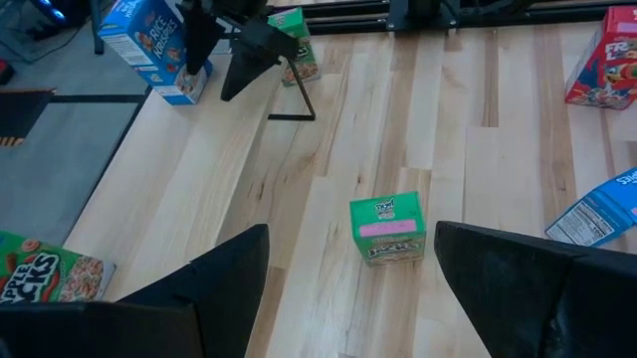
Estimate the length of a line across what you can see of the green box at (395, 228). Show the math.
True span ≈ 7.2 cm
Edge pixels: (352, 234), (425, 224)
Apparent span = sqrt((425 - 352)^2 + (234 - 224)^2) = 74 px
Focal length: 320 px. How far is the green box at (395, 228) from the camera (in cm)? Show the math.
Depth = focal length * true span / apparent span = 320 * 7.2 / 74 = 31.1 cm
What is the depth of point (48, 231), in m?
1.672
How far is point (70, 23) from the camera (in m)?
2.625
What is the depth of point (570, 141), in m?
0.441
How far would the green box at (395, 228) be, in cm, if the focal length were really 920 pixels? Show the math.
Depth = focal length * true span / apparent span = 920 * 7.2 / 74 = 89.5 cm
